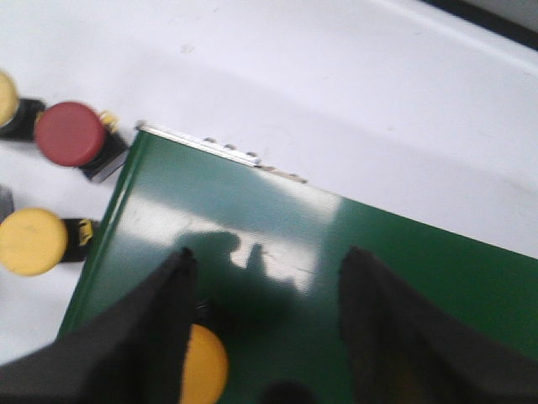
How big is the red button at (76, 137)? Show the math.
Physical size ≈ 3.7 cm
Edges: (41, 116), (98, 151)
Size in pixels = √((98 - 41)² + (151 - 116)²) = 67 px
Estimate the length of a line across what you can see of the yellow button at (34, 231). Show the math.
Physical size ≈ 3.7 cm
Edges: (34, 208), (34, 274)
Size in pixels = 274 - 208 = 66 px
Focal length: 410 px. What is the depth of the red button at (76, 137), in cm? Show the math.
Distance from the camera = focal length × physical size / size in pixels = 410 × 3.7 / 67 = 22.6 cm
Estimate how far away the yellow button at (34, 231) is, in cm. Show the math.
Distance from the camera = focal length × physical size / size in pixels = 410 × 3.7 / 66 = 23.0 cm
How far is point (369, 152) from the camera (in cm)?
33.8
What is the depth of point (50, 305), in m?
0.295
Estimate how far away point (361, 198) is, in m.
0.333
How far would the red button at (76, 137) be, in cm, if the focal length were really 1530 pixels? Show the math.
Distance from the camera = focal length × physical size / size in pixels = 1530 × 3.7 / 67 = 84.5 cm
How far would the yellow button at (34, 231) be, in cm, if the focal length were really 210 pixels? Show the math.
Distance from the camera = focal length × physical size / size in pixels = 210 × 3.7 / 66 = 11.8 cm
